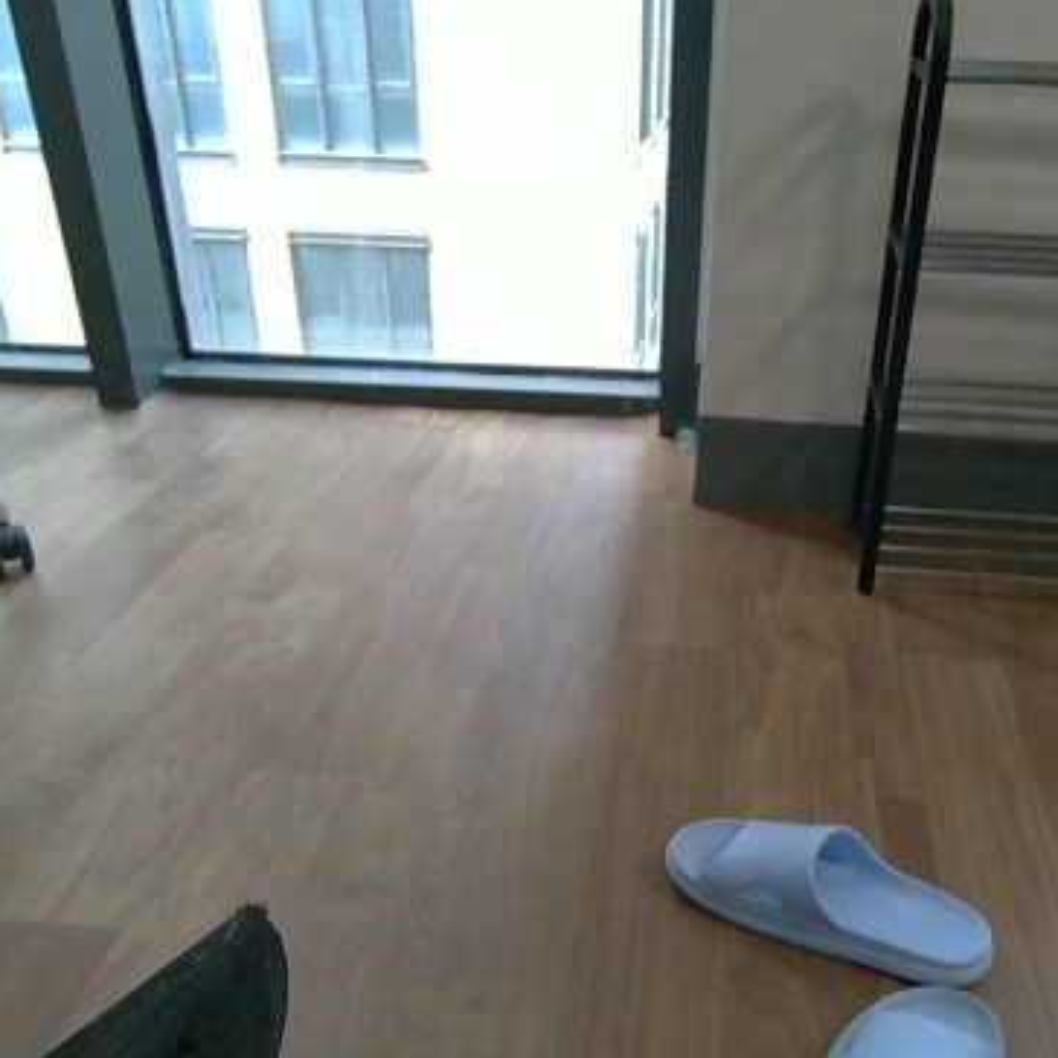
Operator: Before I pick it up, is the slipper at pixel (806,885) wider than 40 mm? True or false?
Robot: true
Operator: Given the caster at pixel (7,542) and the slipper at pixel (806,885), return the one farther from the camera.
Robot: the caster
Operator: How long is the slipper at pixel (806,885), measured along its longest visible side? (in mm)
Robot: around 225 mm
